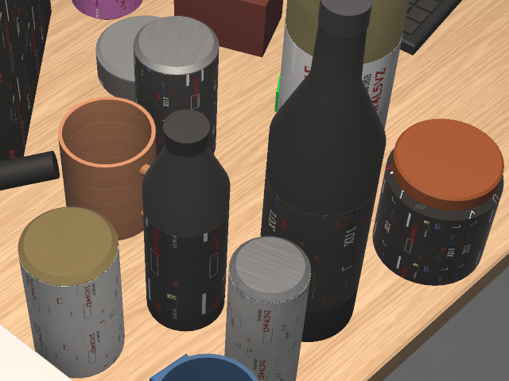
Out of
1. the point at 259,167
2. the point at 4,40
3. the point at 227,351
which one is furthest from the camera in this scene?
the point at 259,167

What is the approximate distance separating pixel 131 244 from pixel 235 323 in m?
0.18

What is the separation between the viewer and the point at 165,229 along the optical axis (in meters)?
0.79

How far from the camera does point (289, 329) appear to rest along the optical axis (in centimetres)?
77.5

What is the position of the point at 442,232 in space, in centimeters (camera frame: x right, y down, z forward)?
(13.7, 3.1, 86.3)

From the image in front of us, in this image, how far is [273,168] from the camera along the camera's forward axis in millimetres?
765

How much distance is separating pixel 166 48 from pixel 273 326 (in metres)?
0.25

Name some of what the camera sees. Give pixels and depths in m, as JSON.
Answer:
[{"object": "bottle", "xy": [185, 226], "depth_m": 0.786}]

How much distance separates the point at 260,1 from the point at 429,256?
0.954 feet

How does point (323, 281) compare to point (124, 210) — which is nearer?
point (323, 281)

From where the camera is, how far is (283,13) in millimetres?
1119

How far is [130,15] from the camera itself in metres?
1.11

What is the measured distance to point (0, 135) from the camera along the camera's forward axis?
36.80 inches

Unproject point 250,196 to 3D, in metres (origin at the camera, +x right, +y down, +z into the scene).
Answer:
(-0.003, 0.005, 0.971)

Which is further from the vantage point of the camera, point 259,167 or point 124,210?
point 259,167

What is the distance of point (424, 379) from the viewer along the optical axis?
6.352ft

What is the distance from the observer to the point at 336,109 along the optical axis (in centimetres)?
71.8

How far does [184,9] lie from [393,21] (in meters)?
0.28
